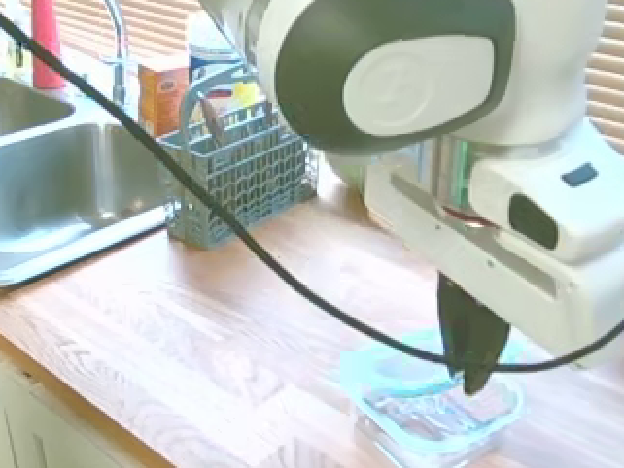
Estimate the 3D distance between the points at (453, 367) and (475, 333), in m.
0.05
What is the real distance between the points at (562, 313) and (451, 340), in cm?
12.7
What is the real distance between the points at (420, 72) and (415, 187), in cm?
17.3
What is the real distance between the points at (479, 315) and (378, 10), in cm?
24.8
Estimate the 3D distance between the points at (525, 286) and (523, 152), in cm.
8.6
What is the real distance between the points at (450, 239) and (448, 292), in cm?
5.1
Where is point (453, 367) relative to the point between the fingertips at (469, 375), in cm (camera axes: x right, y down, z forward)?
-1.3, -0.7, -0.7
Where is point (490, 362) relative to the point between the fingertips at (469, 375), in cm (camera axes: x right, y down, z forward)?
0.9, -1.3, -2.3
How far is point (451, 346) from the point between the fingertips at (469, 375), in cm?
3.2
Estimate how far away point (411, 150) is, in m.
0.48
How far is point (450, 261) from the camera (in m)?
0.49
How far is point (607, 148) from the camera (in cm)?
40.7
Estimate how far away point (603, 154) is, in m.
0.40
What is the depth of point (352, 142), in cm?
34.3
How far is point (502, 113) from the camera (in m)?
0.38
